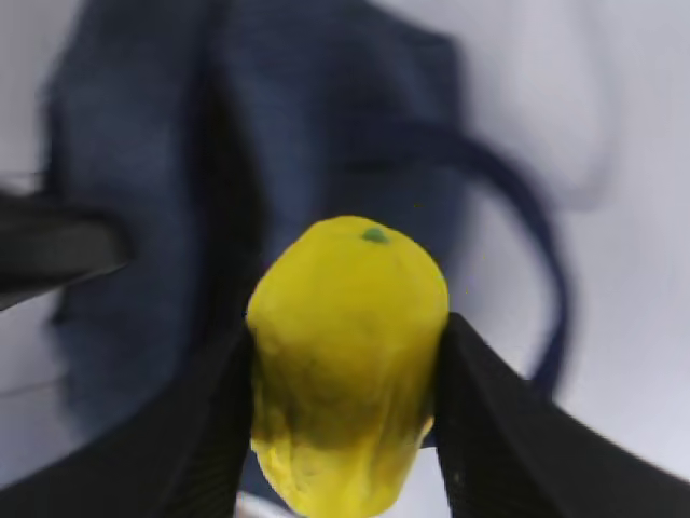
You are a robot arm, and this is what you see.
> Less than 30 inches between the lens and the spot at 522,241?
Yes
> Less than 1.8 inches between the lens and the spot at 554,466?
No
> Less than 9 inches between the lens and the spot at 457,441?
Yes
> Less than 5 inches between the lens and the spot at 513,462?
Yes
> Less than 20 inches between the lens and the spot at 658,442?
Yes
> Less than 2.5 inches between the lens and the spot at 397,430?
No
